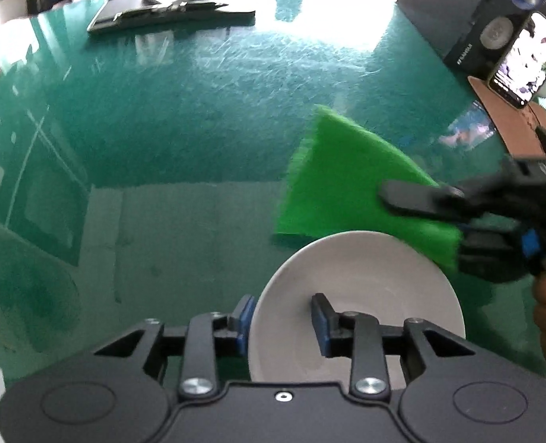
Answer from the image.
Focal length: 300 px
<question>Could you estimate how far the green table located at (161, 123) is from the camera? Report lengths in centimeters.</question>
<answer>21.8 cm</answer>
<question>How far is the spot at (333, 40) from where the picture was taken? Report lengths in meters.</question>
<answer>0.295 m</answer>
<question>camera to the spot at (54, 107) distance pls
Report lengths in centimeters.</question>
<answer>21.8 cm</answer>
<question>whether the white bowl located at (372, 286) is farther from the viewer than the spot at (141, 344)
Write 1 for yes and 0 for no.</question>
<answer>1</answer>
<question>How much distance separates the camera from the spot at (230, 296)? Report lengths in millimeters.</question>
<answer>172 mm</answer>
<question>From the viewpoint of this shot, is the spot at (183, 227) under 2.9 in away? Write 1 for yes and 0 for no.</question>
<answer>0</answer>
